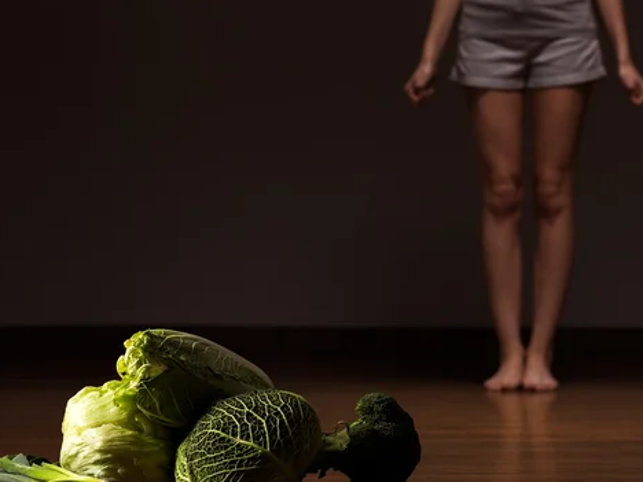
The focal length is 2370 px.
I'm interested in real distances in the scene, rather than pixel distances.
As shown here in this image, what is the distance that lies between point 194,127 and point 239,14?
39 cm

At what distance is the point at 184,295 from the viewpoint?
24.9 ft

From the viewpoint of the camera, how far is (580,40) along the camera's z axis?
214 inches

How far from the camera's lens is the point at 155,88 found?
24.9 feet

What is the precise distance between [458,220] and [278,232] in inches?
22.7

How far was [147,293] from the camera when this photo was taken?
7.59m

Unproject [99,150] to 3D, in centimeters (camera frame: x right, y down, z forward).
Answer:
(-71, -29, 759)

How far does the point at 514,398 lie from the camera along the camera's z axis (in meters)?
5.19

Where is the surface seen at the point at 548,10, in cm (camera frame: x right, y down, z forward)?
(52, -53, 540)

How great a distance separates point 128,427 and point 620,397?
2.20 meters

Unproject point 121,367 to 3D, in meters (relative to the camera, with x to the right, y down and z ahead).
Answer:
(-0.28, 0.17, 3.29)

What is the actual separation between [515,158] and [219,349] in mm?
2274

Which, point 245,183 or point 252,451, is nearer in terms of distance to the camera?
point 252,451

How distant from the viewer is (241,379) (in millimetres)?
3308

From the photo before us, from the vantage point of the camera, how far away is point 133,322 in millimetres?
7611

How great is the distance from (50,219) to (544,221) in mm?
2453

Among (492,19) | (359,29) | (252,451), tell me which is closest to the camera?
(252,451)

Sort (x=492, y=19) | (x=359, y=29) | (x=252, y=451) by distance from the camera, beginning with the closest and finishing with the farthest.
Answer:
(x=252, y=451)
(x=492, y=19)
(x=359, y=29)

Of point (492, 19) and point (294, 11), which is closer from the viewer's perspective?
point (492, 19)

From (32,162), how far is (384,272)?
3.86 ft

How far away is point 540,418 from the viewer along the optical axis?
4659mm

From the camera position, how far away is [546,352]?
555cm

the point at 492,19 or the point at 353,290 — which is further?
the point at 353,290
